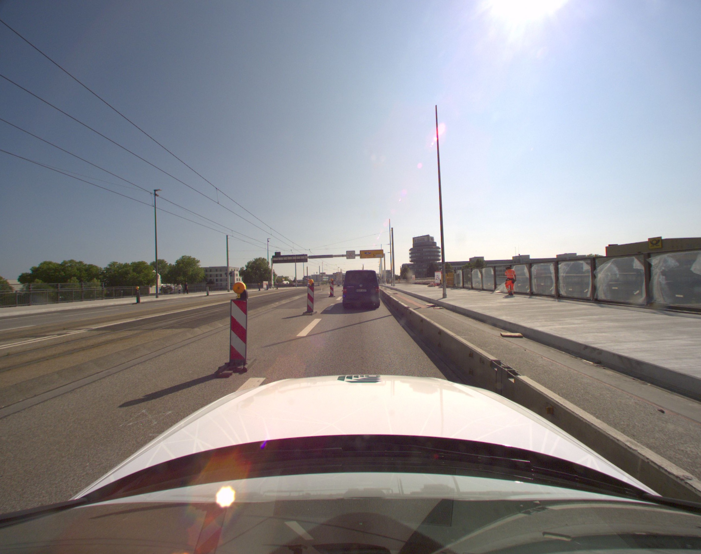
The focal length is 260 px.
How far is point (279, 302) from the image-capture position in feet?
50.9

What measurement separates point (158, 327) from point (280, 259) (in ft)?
198

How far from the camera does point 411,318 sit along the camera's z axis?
26.3 feet

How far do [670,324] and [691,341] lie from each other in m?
1.77

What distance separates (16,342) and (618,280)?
1833 cm

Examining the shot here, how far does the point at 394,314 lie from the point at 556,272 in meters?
8.68

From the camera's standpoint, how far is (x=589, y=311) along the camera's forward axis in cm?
843

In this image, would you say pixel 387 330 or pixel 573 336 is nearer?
pixel 573 336

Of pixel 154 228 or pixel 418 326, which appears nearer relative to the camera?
pixel 418 326

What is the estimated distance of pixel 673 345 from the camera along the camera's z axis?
463 centimetres

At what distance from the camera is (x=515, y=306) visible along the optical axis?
34.3ft

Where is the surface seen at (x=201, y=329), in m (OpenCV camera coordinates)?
(-4.45, 1.52, 7.57)

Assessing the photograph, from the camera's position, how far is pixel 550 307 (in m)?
9.64

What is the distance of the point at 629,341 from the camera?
16.6ft

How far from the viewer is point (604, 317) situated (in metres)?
7.38

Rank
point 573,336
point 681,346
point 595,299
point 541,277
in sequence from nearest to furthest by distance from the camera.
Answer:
point 681,346
point 573,336
point 595,299
point 541,277

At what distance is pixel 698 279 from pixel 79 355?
49.9 ft

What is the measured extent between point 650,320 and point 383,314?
7.57 m

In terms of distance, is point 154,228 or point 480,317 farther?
point 154,228

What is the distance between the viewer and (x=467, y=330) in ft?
24.2

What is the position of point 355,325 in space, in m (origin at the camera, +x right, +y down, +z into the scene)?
(0.00, 1.59, 8.44)

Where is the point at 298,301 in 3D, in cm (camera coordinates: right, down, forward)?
(-377, 171, 1750)

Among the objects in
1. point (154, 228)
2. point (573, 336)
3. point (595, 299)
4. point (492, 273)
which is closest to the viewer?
point (573, 336)
